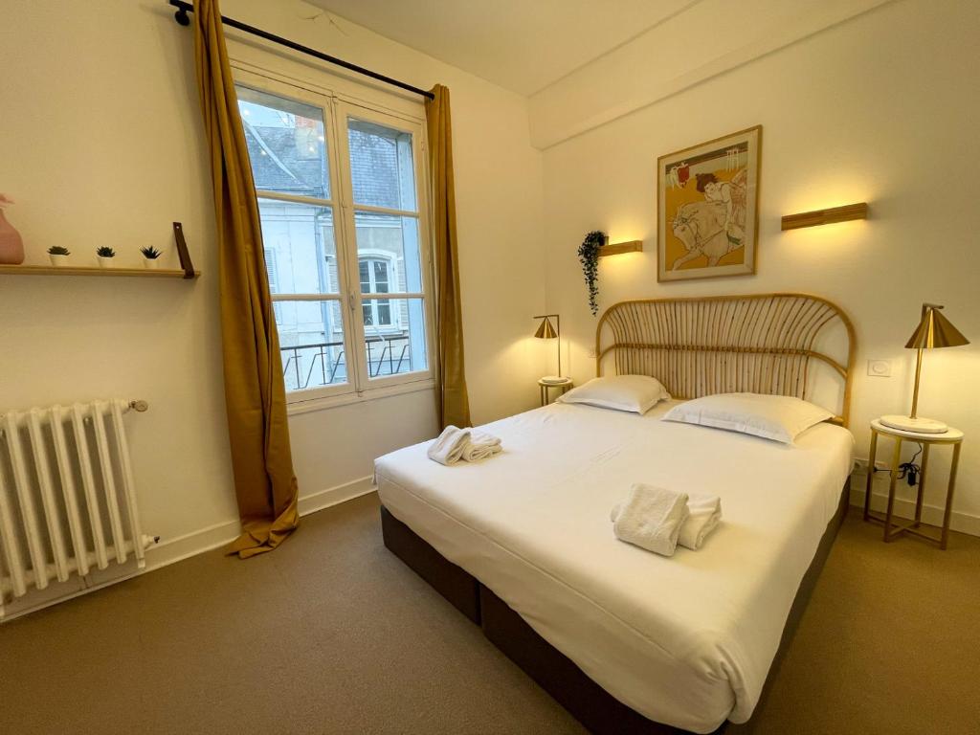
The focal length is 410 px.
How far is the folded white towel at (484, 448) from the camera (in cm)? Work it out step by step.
Endpoints: (464, 449), (502, 449)
Physical span ≈ 19.2 cm
Span in the image = 502 - 464 = 38 px
Distance = focal length × physical span / span in the image = 410 × 19.2 / 38 = 207.2 cm
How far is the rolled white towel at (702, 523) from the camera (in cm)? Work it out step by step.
Endpoints: (708, 497), (694, 550)
Physical span ≈ 17.3 cm
Span in the image = √((708 - 694)² + (550 - 497)²) = 55 px
Distance = focal length × physical span / span in the image = 410 × 17.3 / 55 = 129.0 cm
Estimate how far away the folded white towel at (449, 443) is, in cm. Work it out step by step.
Endpoints: (457, 427), (440, 464)
Physical span ≈ 20.2 cm
Span in the image = √((457 - 440)² + (464 - 427)²) = 41 px
Distance = focal length × physical span / span in the image = 410 × 20.2 / 41 = 202.0 cm
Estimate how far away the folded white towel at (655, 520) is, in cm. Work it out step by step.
Endpoints: (616, 509), (680, 531)
Physical span ≈ 21.4 cm
Span in the image = √((680 - 616)² + (531 - 509)²) = 68 px
Distance = focal length × physical span / span in the image = 410 × 21.4 / 68 = 129.0 cm
